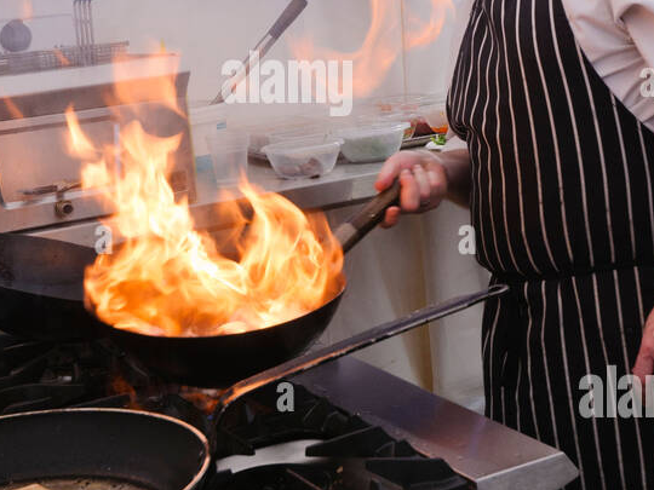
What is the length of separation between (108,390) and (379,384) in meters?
0.42

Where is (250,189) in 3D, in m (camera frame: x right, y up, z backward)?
(-0.17, 0.12, -2.38)

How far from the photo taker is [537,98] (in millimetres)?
1792

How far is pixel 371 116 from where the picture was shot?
3.27 m

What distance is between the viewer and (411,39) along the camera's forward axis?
3412 mm

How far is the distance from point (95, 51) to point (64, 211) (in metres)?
0.42

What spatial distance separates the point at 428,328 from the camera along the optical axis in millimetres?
3424

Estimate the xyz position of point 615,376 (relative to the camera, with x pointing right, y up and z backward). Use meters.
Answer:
(0.47, -0.21, -1.84)

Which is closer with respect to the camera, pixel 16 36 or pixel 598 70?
pixel 598 70

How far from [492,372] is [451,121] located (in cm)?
48

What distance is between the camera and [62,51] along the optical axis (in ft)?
7.62

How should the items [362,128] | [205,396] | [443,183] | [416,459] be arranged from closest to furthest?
1. [416,459]
2. [205,396]
3. [443,183]
4. [362,128]

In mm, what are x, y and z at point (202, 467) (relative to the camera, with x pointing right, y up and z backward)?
(-137, -243, -1224)

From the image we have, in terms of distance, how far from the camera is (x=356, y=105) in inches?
132

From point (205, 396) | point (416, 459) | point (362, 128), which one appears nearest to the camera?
point (416, 459)

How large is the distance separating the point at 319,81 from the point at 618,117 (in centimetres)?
163

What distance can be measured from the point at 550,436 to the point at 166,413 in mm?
725

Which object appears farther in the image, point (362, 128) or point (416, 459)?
point (362, 128)

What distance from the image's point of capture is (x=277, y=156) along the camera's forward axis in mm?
2676

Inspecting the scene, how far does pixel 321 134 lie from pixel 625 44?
123 cm

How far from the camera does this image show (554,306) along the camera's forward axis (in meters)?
1.87

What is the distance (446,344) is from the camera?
3.43m

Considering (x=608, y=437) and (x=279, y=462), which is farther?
(x=608, y=437)
